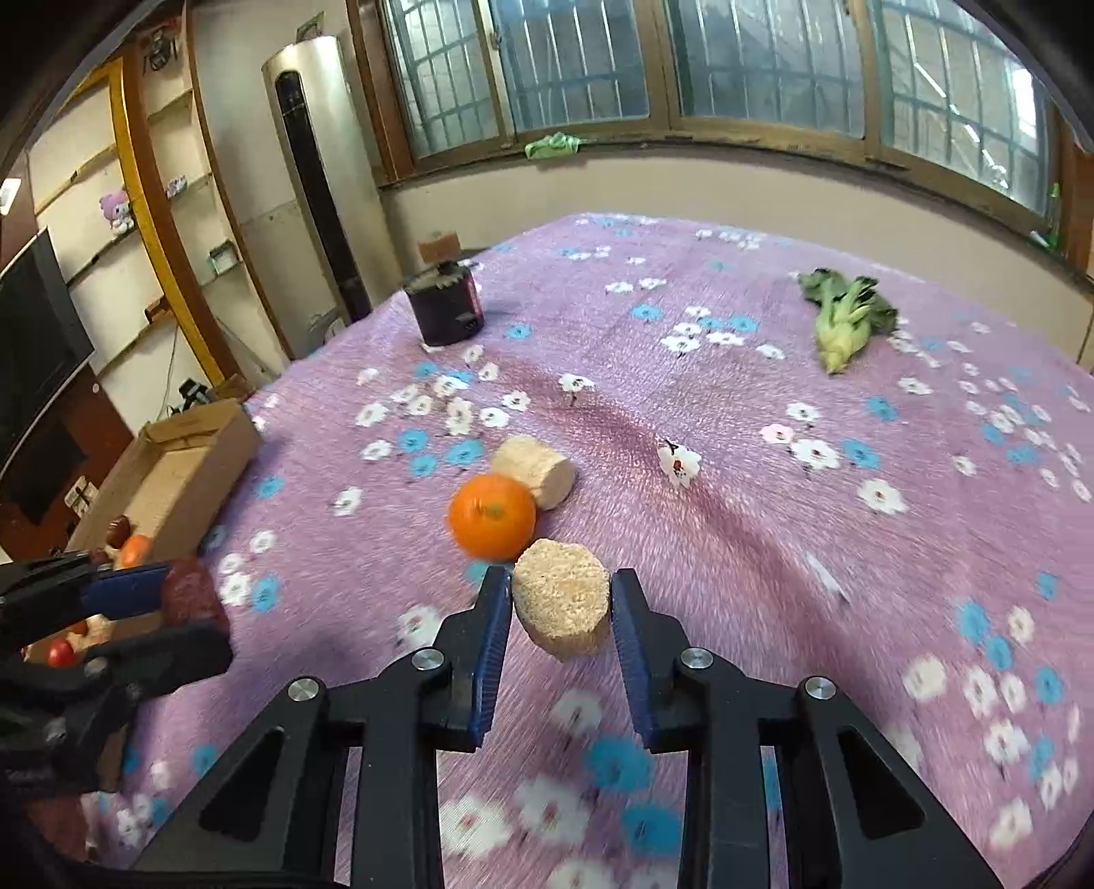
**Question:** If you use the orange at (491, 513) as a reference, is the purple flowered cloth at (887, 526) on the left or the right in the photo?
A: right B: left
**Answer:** A: right

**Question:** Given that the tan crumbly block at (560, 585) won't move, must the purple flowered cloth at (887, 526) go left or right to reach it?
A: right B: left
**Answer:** B: left

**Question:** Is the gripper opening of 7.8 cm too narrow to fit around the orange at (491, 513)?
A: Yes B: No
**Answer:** B: No

